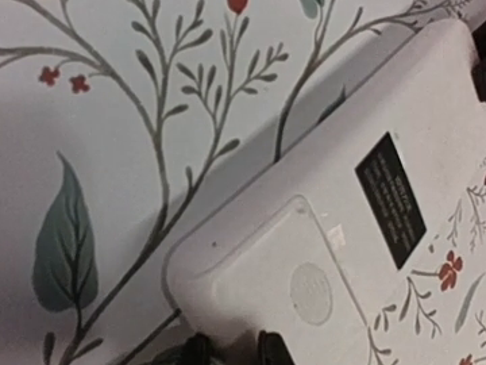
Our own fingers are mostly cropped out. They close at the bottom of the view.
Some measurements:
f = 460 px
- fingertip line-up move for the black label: right by 37 millimetres; up by 26 millimetres
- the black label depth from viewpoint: 115 millimetres
